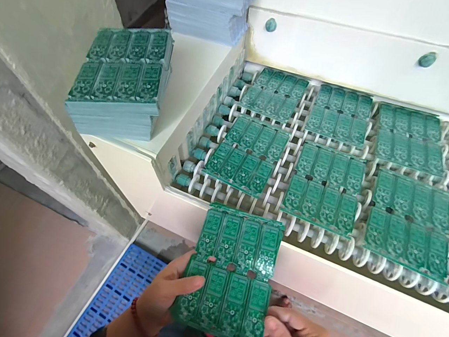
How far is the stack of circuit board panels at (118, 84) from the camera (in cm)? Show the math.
Edges: (118, 28), (118, 138)
True span ≈ 17.9 cm
Span in pixels = 138 − 28 = 110 px
Focal length ≈ 230 px
Depth = focal length × true span ÷ span in pixels = 230 × 17.9 ÷ 110 = 37.4 cm
